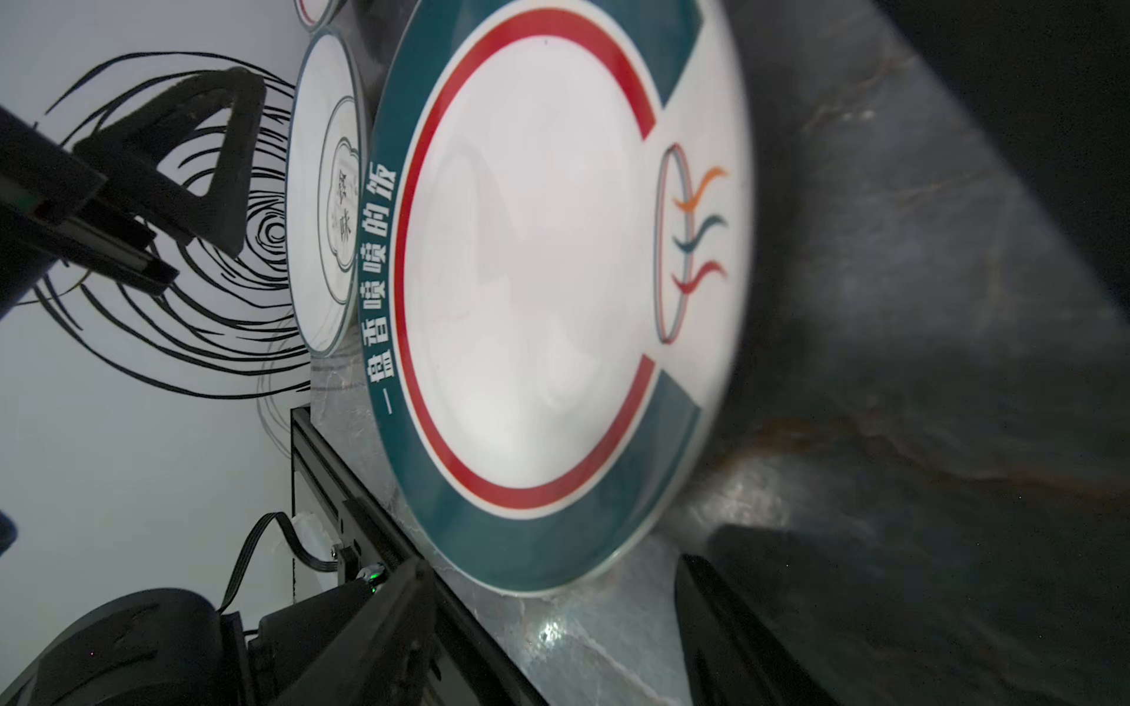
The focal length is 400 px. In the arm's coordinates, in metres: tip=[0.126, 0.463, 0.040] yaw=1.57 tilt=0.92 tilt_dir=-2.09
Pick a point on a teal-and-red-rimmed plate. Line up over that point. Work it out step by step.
Teal-and-red-rimmed plate: pixel (555, 236)
Where the gripper would land: (584, 562)
Error right in the image ≈ -0.027 m
Error up in the image ≈ 0.082 m
Image right, in the arm's axes = (cos(yaw), sin(yaw)) = (cos(1.57), sin(1.57)) = (0.001, 1.000)
Image up, in the arm's axes = (-sin(yaw), cos(yaw)) = (-1.000, 0.001)
Move = error right × image right + error up × image up = -0.027 × (0.001, 1.000) + 0.082 × (-1.000, 0.001) = (-0.082, -0.027) m
New position = tip + move = (0.126, 0.463) + (-0.082, -0.027) = (0.044, 0.436) m
Length of the move = √((-0.082)² + (-0.027)²) = 0.086 m
Lined up already (within 0.02 m)? 0.086 ≥ 0.02, so no
